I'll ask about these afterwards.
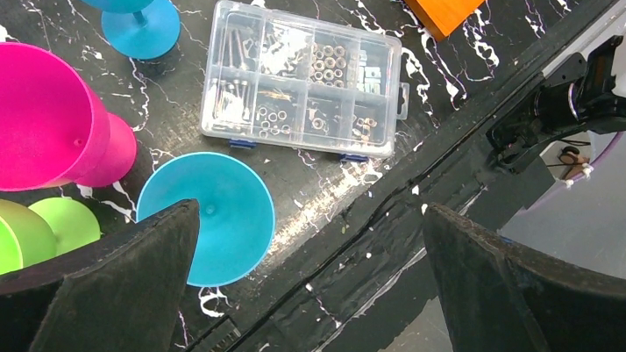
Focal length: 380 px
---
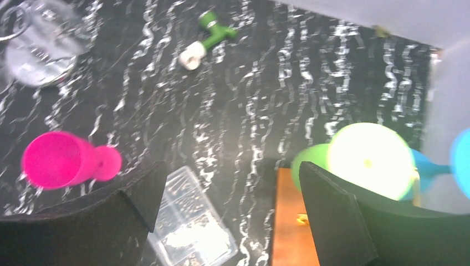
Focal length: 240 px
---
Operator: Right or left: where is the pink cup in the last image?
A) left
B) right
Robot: A
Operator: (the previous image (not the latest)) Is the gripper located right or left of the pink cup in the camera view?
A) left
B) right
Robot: B
